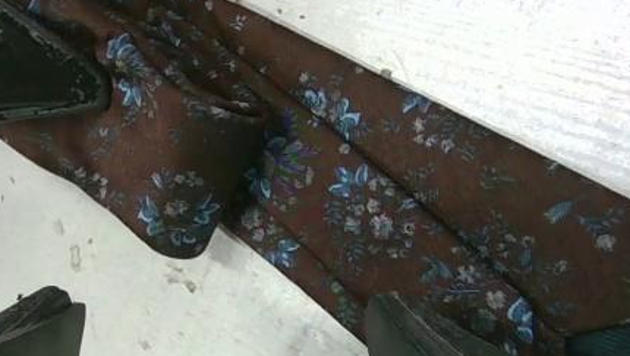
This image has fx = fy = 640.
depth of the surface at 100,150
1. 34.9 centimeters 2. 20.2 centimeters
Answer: 2.
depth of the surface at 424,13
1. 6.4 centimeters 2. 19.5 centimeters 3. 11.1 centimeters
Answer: 2.
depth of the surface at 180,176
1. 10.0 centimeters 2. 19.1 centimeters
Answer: 2.
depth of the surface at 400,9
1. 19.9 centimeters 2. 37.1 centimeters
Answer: 1.
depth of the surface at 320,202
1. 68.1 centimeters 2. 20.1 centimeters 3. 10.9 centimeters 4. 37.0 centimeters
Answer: 2.
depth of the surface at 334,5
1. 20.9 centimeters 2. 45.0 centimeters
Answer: 1.
